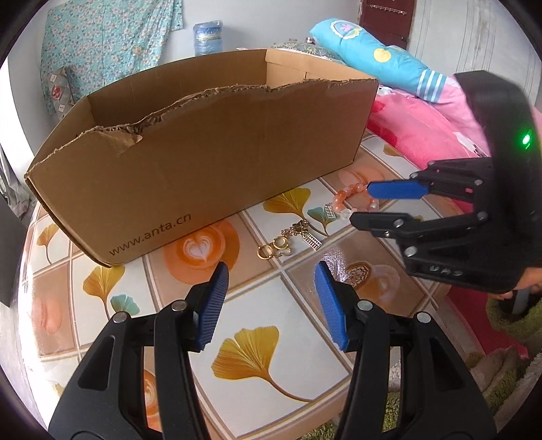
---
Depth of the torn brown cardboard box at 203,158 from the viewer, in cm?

12.3cm.

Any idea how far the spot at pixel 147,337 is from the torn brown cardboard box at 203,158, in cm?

10.5cm.

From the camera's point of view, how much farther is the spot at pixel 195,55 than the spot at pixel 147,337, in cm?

122.8cm.

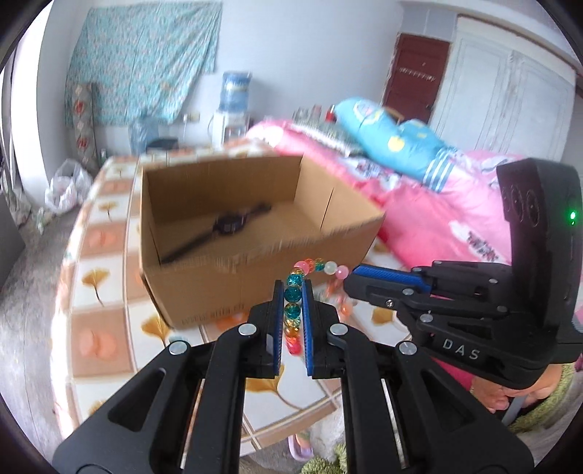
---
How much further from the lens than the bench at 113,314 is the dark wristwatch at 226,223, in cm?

16.3cm.

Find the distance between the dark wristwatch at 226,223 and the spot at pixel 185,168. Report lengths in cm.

11.7cm.

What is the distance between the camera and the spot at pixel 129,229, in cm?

31.8cm.

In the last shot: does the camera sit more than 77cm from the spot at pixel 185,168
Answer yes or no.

No.

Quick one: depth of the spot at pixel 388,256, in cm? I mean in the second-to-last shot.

16.2cm.

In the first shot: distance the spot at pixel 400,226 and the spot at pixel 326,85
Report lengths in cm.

11.3cm.

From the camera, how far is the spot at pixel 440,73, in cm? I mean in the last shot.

174.9cm.

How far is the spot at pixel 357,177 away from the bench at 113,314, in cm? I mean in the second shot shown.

59.1cm.

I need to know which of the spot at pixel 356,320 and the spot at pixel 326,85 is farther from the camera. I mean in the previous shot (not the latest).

The spot at pixel 326,85.

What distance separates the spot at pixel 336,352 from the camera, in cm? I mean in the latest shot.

6.9cm.

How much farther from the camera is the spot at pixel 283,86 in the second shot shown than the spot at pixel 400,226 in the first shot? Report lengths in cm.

176.3cm.

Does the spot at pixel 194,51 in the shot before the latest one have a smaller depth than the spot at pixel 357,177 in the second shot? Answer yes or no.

No.

